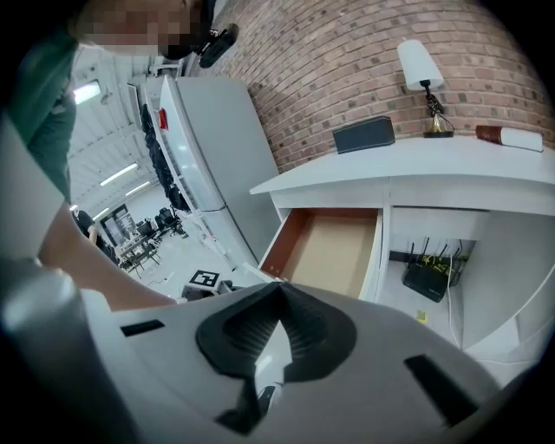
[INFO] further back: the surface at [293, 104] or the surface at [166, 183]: the surface at [166, 183]
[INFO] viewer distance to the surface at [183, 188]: 95 centimetres
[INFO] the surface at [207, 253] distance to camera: 209 centimetres
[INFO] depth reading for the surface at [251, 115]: 77 centimetres
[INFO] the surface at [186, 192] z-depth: 98 centimetres
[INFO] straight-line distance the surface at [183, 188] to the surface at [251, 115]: 79 centimetres
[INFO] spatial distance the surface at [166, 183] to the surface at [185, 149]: 134 centimetres
